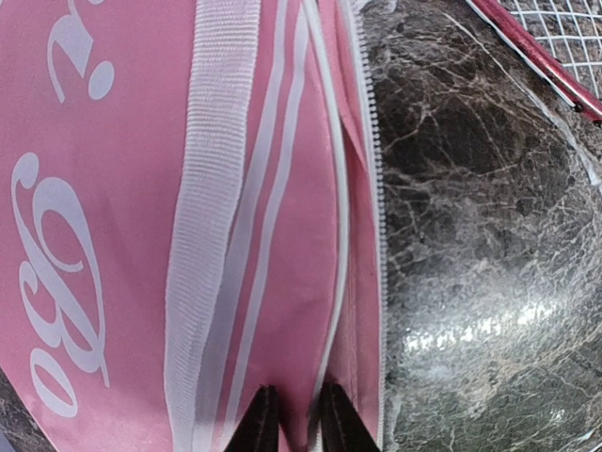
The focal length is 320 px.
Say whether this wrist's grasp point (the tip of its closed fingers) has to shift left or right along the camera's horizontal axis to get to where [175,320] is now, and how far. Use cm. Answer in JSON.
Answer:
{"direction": "left", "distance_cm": 3.6}

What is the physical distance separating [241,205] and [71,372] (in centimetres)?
9.5

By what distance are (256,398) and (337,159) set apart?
0.066m

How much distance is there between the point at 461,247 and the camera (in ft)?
0.269

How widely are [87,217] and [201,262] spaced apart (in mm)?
39

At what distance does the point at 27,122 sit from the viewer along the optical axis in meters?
0.079

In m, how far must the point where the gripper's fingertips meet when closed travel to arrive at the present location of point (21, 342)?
0.114

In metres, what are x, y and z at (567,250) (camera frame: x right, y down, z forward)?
(0.090, 0.008, 0.079)

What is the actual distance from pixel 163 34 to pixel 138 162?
0.036 metres

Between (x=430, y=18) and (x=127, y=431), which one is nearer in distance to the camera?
(x=430, y=18)

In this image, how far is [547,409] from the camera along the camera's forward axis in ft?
0.295

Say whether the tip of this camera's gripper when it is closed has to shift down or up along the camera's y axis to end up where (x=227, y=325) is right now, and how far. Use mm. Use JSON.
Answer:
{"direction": "up", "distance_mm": 27}

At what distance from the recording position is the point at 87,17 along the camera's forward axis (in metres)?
0.073

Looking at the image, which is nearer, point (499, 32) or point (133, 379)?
point (499, 32)

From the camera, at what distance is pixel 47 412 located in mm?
103

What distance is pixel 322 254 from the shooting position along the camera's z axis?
3.06 inches

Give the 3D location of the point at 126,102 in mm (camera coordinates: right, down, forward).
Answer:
(-46, -34, 76)

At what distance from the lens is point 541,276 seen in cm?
8.1

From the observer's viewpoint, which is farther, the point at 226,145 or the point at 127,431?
the point at 127,431

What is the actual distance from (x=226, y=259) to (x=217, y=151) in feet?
0.090

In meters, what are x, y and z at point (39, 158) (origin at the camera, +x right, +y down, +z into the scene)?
(-0.081, -0.022, 0.080)

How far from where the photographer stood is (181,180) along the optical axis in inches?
3.11

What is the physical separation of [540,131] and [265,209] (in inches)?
3.29

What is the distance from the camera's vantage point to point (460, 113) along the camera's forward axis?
7.5cm

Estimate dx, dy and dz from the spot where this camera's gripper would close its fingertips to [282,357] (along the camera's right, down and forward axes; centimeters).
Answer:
(-0.5, -1.8, -0.8)
